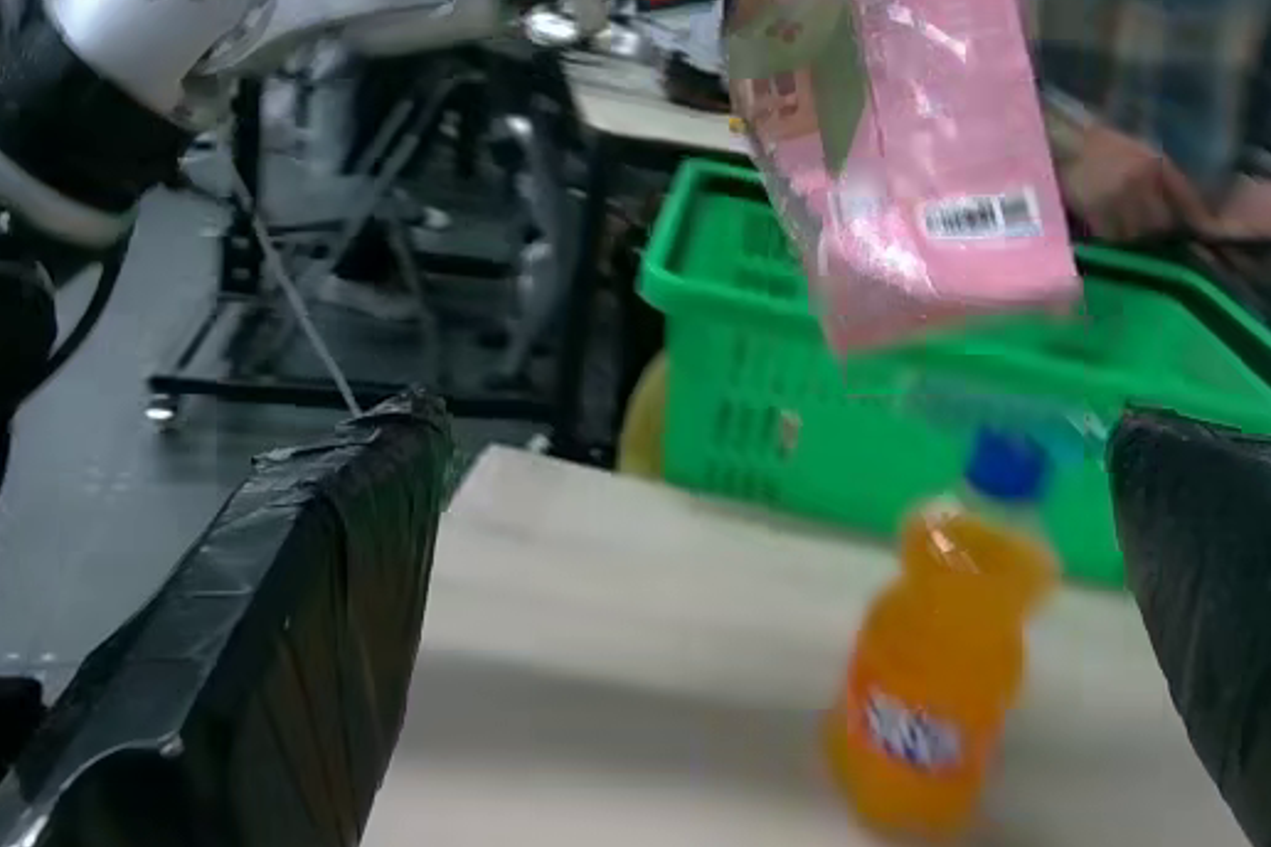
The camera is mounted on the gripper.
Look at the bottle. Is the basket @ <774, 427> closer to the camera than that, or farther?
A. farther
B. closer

A.

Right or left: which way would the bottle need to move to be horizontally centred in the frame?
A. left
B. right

A.

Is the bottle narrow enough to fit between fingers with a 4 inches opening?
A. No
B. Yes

B.

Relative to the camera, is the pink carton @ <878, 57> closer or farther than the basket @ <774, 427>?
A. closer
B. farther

A.

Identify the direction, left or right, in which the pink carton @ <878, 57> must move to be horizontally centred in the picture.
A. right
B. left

B.

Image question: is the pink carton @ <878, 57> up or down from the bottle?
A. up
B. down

A.

